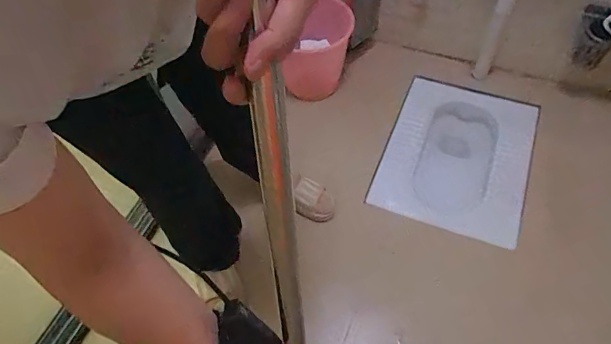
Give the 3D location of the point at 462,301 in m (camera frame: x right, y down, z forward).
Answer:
(0.480, 0.393, 1.297)

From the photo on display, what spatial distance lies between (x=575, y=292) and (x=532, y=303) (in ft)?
0.36

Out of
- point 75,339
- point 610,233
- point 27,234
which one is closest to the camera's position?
point 27,234

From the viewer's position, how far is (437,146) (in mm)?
1508

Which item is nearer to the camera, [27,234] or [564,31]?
[27,234]

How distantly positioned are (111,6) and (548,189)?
1526mm

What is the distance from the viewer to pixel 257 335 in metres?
0.47

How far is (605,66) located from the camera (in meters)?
1.32

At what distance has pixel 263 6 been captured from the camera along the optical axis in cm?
23.9

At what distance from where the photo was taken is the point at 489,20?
1.35 metres

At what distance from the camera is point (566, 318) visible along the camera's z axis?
3.683ft

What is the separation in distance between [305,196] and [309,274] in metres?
0.22

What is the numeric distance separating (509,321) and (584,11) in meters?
1.00

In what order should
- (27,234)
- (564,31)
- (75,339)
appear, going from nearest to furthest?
1. (27,234)
2. (75,339)
3. (564,31)

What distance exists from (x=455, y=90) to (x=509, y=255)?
2.065 ft

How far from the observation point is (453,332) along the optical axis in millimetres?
1254

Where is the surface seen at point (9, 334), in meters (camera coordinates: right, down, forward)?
(-0.989, 0.542, 1.418)

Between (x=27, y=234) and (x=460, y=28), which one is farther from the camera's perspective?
(x=460, y=28)

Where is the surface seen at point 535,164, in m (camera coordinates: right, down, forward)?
(0.814, -0.026, 1.502)

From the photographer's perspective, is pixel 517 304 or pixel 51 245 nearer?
pixel 51 245

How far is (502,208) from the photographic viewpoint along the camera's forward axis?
1259 millimetres

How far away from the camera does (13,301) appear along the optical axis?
4.886ft

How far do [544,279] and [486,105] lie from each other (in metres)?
0.62
